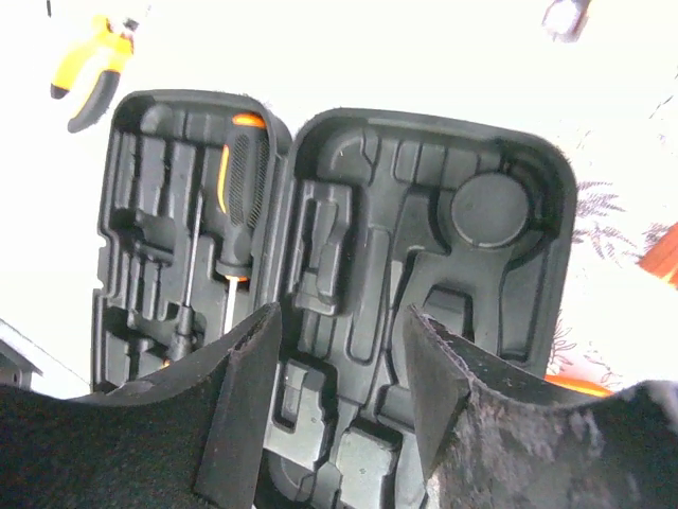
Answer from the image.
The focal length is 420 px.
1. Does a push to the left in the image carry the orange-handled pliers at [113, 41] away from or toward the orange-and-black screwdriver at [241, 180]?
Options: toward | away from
away from
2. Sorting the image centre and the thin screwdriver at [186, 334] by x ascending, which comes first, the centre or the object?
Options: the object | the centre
the object
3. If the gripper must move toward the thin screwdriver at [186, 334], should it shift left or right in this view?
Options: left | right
left
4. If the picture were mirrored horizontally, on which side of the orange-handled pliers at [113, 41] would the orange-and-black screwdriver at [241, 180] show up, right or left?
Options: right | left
left
